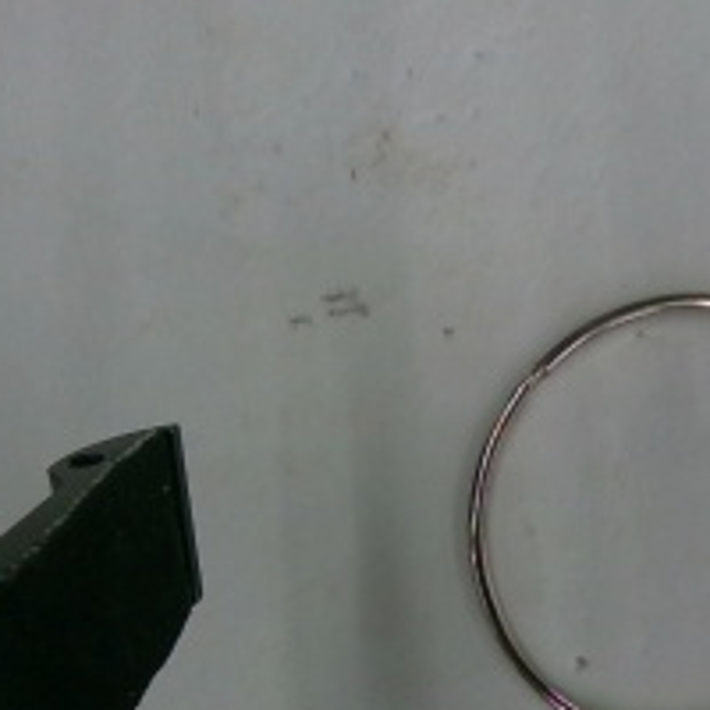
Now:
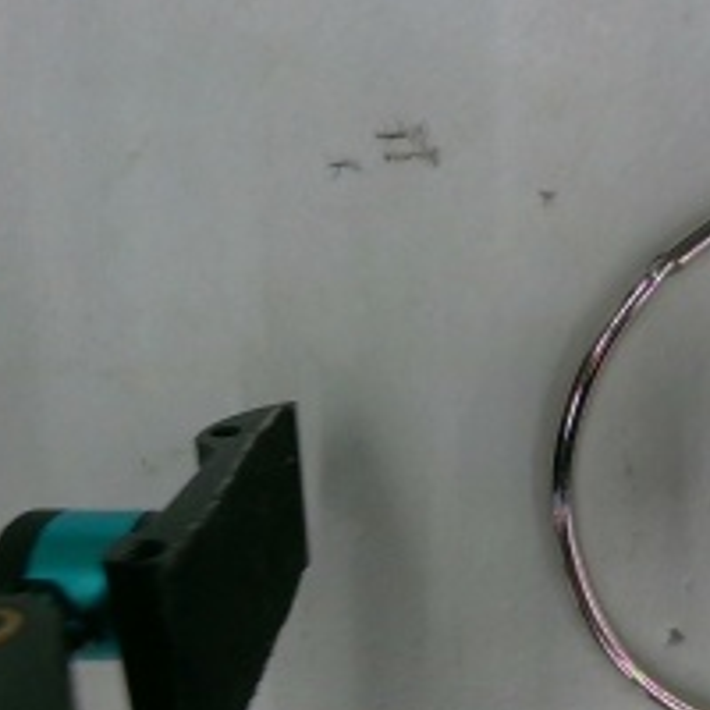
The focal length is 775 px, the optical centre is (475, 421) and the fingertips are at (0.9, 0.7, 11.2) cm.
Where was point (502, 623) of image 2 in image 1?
[440, 663]
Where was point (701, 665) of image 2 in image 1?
[606, 686]
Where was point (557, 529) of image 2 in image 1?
[476, 579]
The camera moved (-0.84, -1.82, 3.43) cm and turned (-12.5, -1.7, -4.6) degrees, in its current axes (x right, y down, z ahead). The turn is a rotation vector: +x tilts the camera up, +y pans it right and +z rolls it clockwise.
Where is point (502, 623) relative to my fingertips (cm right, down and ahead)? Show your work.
Same point in image 1: (440, 663)
Lens distortion: small
With the camera's turn undone = (440, 663) rotated by (12.5, 1.7, 4.6) degrees = (452, 484)
Disparity in y = 484 - 623 = -139 px
Pixels from centre = 484 - 421 = 63 px
Depth = (focal length × move down - pixels from centre × move ahead) / disparity = (775 × (-1.82) - 63 × 3.43) / (-139) = (-1410.5 - 216.09) / (-139) = -1626.59 / (-139) = 11.7 cm
Right of the camera = (x - centre x) × depth / focal length = (502 - 475) × 11.7 / 775 = 0.4 cm
Down from the camera = (y - centre y) × depth / focal length = (623 - 421) × 11.7 / 775 = 3.0 cm
Offset = (right, down, depth) - fingertips = (0.4, 3.0, 11.7) - (0.9, 0.7, 11.2) = (-0.5, 2.3, 0.5) cm
Between the fingers? no
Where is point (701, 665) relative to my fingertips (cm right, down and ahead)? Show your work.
Same point in image 1: (606, 686)
Lens distortion: small
With the camera's turn undone = (606, 686) rotated by (12.5, 1.7, 4.6) degrees = (609, 519)
Disparity in y = 519 - 665 = -146 px
Pixels from centre = 519 - 421 = 98 px
Depth = (focal length × move down - pixels from centre × move ahead) / disparity = (775 × (-1.82) - 98 × 3.43) / (-146) = (-1410.5 - 336.14) / (-146) = -1746.64 / (-146) = 12.0 cm
Right of the camera = (x - centre x) × depth / focal length = (701 - 475) × 12.0 / 775 = 3.5 cm
Down from the camera = (y - centre y) × depth / focal length = (665 - 421) × 12.0 / 775 = 3.8 cm
Offset = (right, down, depth) - fingertips = (3.5, 3.8, 12.0) - (0.9, 0.7, 11.2) = (2.6, 3.1, 0.8) cm
Between the fingers? no
